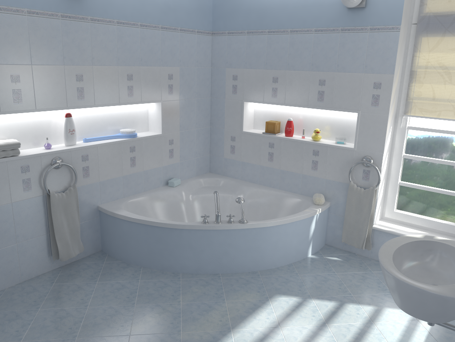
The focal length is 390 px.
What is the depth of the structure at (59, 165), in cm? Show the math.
Edge pixels: (72, 165), (47, 194)
Real size ≈ 30.5 cm
Size in the image = √((72 − 47)² + (194 − 165)²) = 38 px
Distance = focal length × real size ÷ size in the image = 390 × 30.5 ÷ 38 = 313.0 cm
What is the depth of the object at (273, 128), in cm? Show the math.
Edge pixels: (265, 127), (280, 127)
Real size ≈ 15.9 cm
Size in the image = 280 − 265 = 15 px
Distance = focal length × real size ÷ size in the image = 390 × 15.9 ÷ 15 = 413.4 cm
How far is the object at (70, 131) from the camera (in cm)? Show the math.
Edge pixels: (69, 112), (70, 145)
Real size ≈ 27.9 cm
Size in the image = √((70 − 69)² + (145 − 112)²) = 33 px
Distance = focal length × real size ÷ size in the image = 390 × 27.9 ÷ 33 = 329.7 cm
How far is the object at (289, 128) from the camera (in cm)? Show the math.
Edge pixels: (290, 117), (288, 136)
Real size ≈ 19.5 cm
Size in the image = √((290 − 288)² + (136 − 117)²) = 19 px
Distance = focal length × real size ÷ size in the image = 390 × 19.5 ÷ 19 = 400.3 cm
